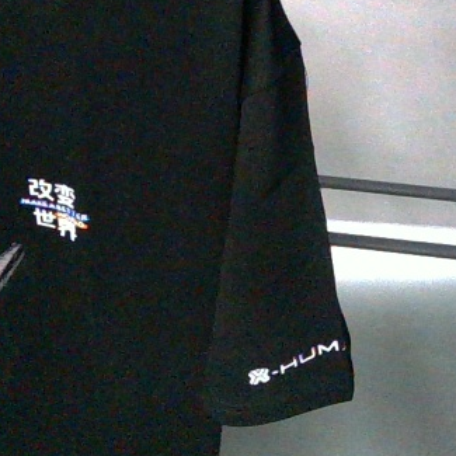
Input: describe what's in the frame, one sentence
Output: Dark short-sleeved garment with white Chinese characters on the front and lettering near the sleeve hem, in front of a pale grey background with two dark horizontal bars.
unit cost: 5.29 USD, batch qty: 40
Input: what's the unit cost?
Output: The unit cost is 5.29 USD.
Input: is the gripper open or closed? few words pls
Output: can't tell from this view
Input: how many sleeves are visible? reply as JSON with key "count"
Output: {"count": 1}
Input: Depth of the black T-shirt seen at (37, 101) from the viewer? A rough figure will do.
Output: approximately 31 cm
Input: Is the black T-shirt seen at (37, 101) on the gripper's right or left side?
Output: left
